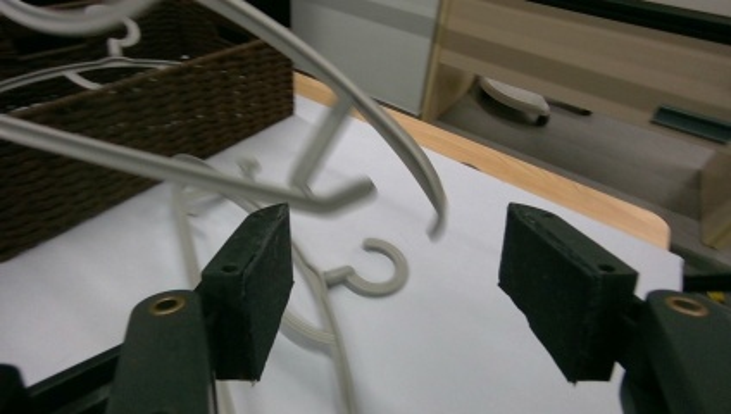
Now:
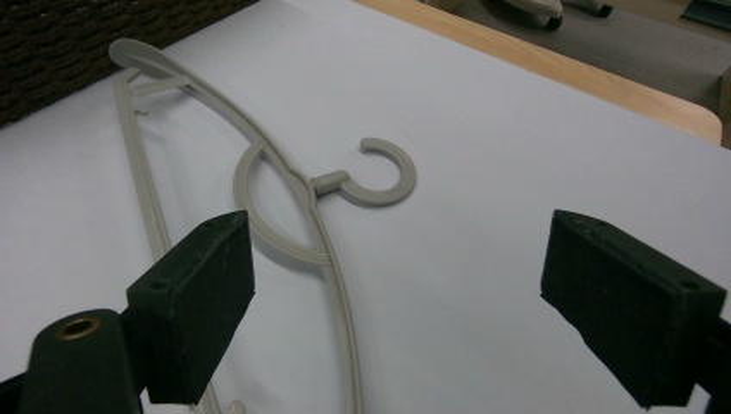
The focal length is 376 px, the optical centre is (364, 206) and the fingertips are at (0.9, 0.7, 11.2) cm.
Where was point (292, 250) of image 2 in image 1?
[307, 332]
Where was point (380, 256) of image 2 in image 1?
[377, 338]
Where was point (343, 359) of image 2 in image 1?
out of view
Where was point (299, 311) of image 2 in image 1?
[310, 383]
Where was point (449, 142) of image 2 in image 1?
[436, 242]
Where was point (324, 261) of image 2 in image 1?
[332, 341]
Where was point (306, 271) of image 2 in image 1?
[317, 349]
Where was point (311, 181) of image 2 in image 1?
[323, 274]
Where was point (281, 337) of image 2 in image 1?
[295, 404]
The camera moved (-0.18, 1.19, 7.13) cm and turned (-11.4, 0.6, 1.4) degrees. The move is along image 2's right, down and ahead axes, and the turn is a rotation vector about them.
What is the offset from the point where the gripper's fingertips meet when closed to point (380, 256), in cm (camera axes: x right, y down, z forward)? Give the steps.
Same point in image 1: (377, 338)
Lens distortion: small
With the camera's turn undone = (377, 338) rotated by (11.4, -0.6, -1.4) degrees = (375, 258)
Shift in x = 375 - 380 = -5 px, too small to triangulate
Estimated depth ~ 24.5 cm
Right of the camera = (x - centre x) * depth / focal length = (380 - 364) * 24.5 / 376 = 1.0 cm
Down from the camera = (y - centre y) * depth / focal length = (256 - 206) * 24.5 / 376 = 3.3 cm
From the fingertips = (right, down, depth) - fingertips = (1.0, 3.3, 24.5) - (0.9, 0.7, 11.2) = (0.1, 2.6, 13.3) cm
If I closed now, would that point be between the fingertips? no
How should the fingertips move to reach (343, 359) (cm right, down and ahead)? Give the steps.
Same point in image 1: out of view, so can't triangulate
Estimated depth ~ 20.3 cm
Right of the camera = (x - centre x) * depth / focal length = (343 - 364) * 20.3 / 376 = -1.1 cm
Down from the camera = (y - centre y) * depth / focal length = (359 - 206) * 20.3 / 376 = 8.3 cm
From the fingertips = (right, down, depth) - fingertips = (-1.1, 8.3, 20.3) - (0.9, 0.7, 11.2) = (-2.0, 7.6, 9.1) cm
If I closed now, would that point be between the fingertips? no
